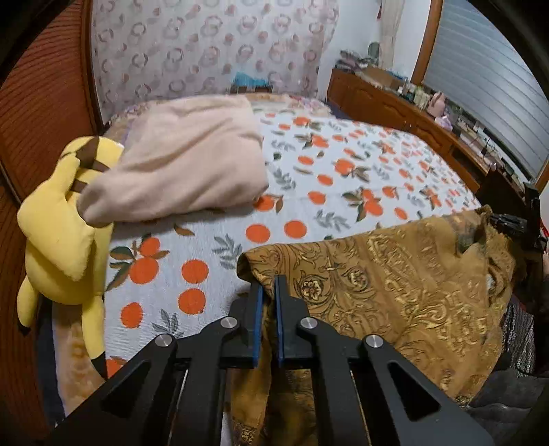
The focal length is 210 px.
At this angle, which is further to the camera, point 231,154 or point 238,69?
point 238,69

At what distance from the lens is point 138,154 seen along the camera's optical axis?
6.78 inches

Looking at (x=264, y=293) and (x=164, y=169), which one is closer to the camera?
(x=264, y=293)

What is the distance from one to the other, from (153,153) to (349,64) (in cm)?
223.4

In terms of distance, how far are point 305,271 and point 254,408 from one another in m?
0.094

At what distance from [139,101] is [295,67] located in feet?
4.941

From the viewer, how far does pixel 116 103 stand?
4.265 feet

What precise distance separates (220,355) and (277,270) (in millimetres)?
71

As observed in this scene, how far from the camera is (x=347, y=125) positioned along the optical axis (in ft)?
1.185

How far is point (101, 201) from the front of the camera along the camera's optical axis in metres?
0.138

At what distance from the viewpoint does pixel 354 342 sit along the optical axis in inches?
2.61

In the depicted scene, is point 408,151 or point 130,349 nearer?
point 130,349

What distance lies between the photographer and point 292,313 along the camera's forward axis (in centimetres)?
8.4

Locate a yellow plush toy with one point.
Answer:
[62,233]

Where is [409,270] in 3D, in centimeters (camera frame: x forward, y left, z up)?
(16.4, -13.1, -3.7)

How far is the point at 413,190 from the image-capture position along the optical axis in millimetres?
264

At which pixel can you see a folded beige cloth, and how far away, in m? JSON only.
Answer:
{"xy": [185, 165], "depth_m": 0.174}

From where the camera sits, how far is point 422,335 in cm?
11.5

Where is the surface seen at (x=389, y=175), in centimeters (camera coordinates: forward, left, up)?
(27.2, -17.9, 8.1)
